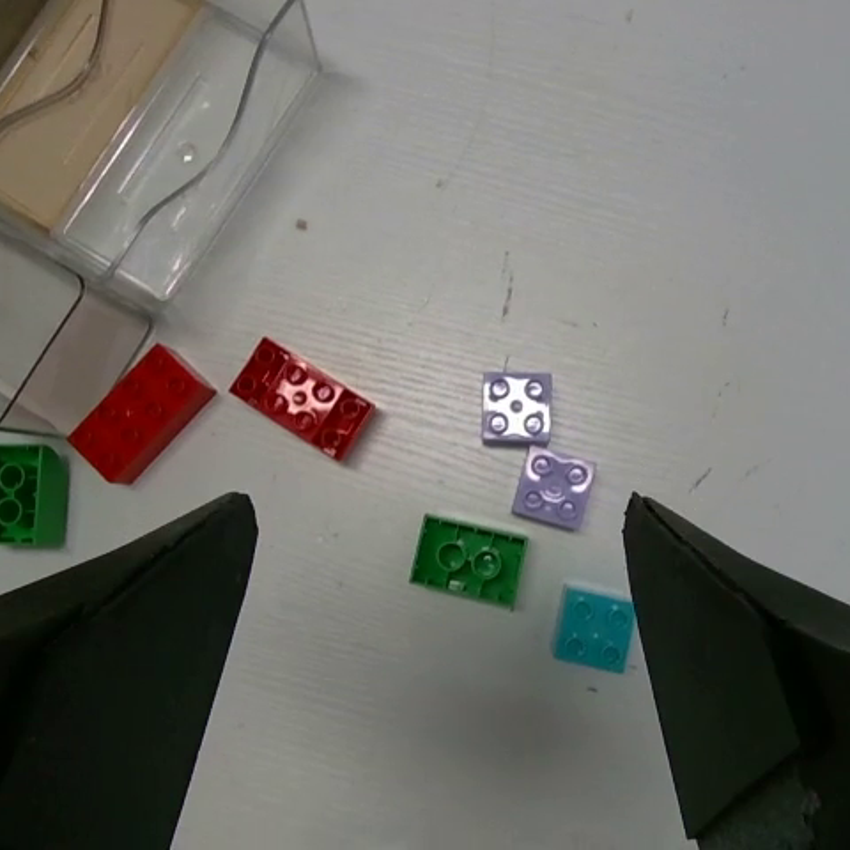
**Tell me which way the purple brick at pixel (556, 482) should move sideways to be centred in the frame. Answer in JSON.**
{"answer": "left"}

**Looking at this image, would you say the green brick at pixel (473, 562) sits within 6.8cm of the gripper's fingertips in a direct line? Answer in JSON.**
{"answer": false}

**fingertips short of the purple brick at pixel (556, 482) after moving the gripper 20cm forward? Answer in JSON.**
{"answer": false}

